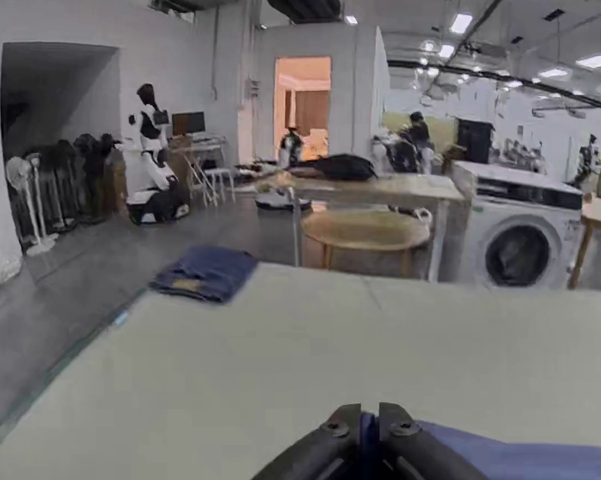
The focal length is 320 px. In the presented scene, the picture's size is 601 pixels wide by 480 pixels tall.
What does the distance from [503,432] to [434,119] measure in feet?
25.54

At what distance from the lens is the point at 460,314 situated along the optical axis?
72.9cm

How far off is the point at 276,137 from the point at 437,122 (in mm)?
3836

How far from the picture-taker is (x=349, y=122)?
5939 mm

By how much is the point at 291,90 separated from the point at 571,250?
599.9 cm

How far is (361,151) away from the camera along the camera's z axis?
19.907ft

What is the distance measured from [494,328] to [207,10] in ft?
22.39

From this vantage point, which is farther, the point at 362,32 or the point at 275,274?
the point at 362,32

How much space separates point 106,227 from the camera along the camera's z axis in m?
3.59

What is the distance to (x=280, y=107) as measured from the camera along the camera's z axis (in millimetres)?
6219

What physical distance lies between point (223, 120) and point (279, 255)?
4.17 meters

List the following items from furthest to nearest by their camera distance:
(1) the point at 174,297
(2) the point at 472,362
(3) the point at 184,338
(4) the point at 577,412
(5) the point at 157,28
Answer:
1. (5) the point at 157,28
2. (1) the point at 174,297
3. (3) the point at 184,338
4. (2) the point at 472,362
5. (4) the point at 577,412

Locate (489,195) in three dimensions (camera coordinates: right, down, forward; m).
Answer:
(0.820, -0.214, 1.223)

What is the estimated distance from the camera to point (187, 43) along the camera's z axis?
493.1 cm

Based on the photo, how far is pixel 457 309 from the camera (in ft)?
2.49

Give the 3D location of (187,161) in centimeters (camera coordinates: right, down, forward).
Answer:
(-164.6, -112.7, 436.7)

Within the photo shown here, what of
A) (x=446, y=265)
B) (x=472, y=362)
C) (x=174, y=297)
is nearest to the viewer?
(x=472, y=362)

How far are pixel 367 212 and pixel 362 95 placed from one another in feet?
14.64

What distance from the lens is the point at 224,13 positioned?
5.05 m

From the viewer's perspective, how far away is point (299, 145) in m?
3.65

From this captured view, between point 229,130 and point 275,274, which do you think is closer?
point 275,274

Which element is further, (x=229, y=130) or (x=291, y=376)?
(x=229, y=130)

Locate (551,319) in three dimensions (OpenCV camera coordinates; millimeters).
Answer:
(682, 211, 662)
